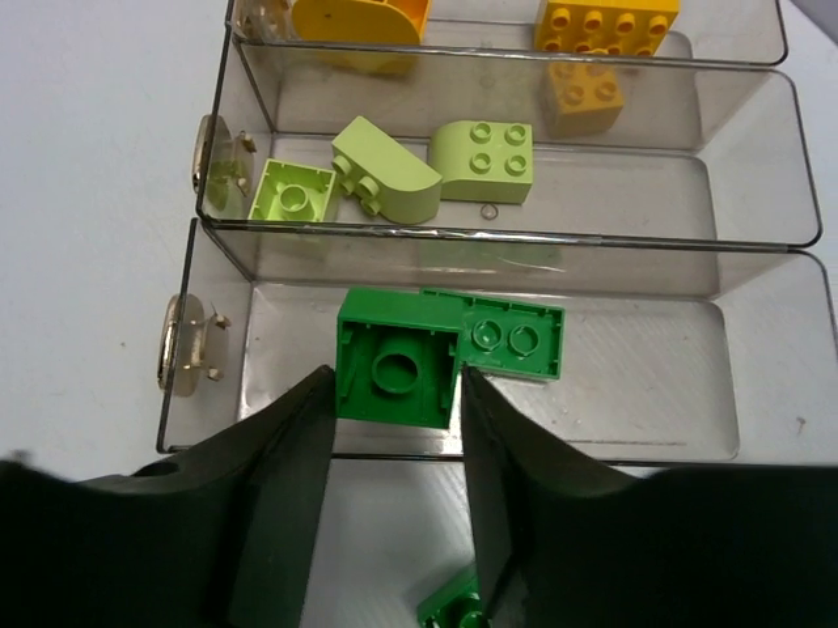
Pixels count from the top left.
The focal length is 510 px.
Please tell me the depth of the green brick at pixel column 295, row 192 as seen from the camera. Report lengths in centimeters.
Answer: around 22.8 centimeters
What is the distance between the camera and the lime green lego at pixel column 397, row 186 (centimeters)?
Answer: around 21.6 centimeters
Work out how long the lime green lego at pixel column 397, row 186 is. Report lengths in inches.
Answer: around 2.2 inches
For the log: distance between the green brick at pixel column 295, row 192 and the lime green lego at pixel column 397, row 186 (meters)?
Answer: around 0.048 meters
